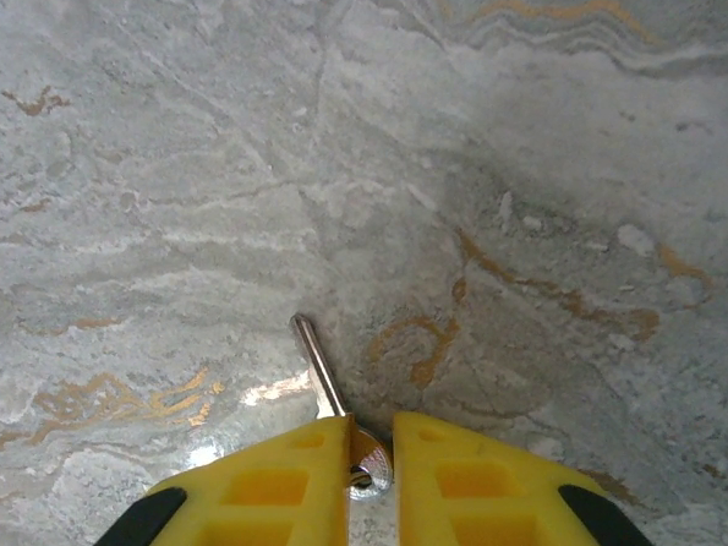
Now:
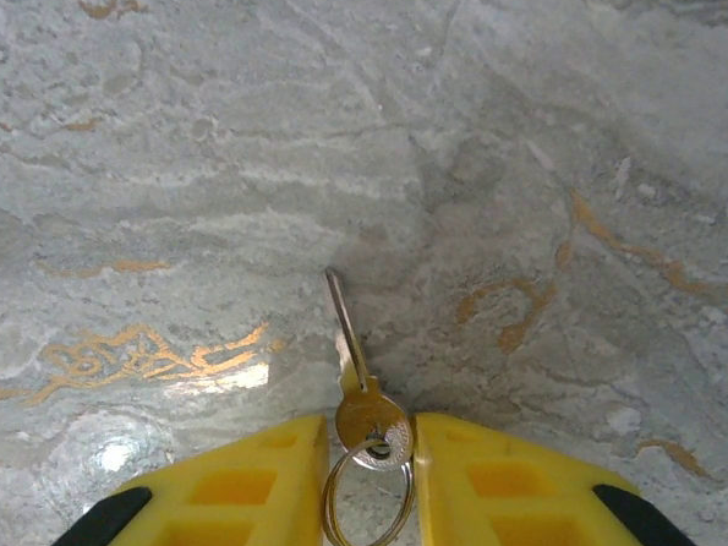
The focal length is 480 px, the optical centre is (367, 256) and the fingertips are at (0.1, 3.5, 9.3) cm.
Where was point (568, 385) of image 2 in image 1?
[485, 417]
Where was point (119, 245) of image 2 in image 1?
[78, 306]
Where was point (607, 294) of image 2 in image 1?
[509, 327]
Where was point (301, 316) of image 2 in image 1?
[233, 361]
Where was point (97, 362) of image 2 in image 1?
[76, 407]
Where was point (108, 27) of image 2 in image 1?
[41, 121]
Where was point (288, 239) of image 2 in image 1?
[211, 292]
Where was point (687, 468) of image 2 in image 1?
[618, 497]
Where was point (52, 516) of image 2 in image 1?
[62, 539]
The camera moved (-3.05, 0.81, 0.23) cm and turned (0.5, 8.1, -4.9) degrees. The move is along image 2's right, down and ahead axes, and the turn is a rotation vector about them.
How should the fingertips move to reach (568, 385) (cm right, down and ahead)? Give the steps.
Match in image 1: (485, 417)
Lens distortion: small
Without the rotation = (485, 417) rotated by (-0.5, -8.1, 4.9) degrees = (401, 425)
Disparity in x = 401 - 568 = -167 px
Pixels from centre = 401 - 367 = 34 px
Depth = (focal length * move right - pixels from centre * move ahead) / disparity = (480 * (-3.05) - 34 * 0.23) / (-167) = (-1464 - 7.82) / (-167) = -1471.82 / (-167) = 8.8 cm
Right of the camera = (x - centre x) * depth / focal length = (568 - 367) * 8.8 / 480 = 3.7 cm
Down from the camera = (y - centre y) * depth / focal length = (385 - 256) * 8.8 / 480 = 2.4 cm
From the fingertips = (right, down, depth) - fingertips = (3.7, 2.4, 8.8) - (0.1, 3.5, 9.3) = (3.6, -1.1, -0.5) cm
Is that point where the fingertips would close? maybe
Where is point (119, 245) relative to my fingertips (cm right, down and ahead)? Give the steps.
Match in image 1: (78, 306)
Lens distortion: small
Without the rotation = (78, 306) rotated by (-0.5, -8.1, 4.9) degrees = (-28, 285)
Disparity in x = -28 - 119 = -147 px
Pixels from centre = -28 - 367 = -395 px
Depth = (focal length * move right - pixels from centre * move ahead) / disparity = (480 * (-3.05) - (-395) * 0.23) / (-147) = (-1464 - (-90.85)) / (-147) = -1373.15 / (-147) = 9.3 cm
Right of the camera = (x - centre x) * depth / focal length = (119 - 367) * 9.3 / 480 = -4.8 cm
Down from the camera = (y - centre y) * depth / focal length = (245 - 256) * 9.3 / 480 = -0.2 cm
From the fingertips = (right, down, depth) - fingertips = (-4.8, -0.2, 9.3) - (0.1, 3.5, 9.3) = (-4.9, -3.7, 0.0) cm
Is that point where the fingertips would close? no
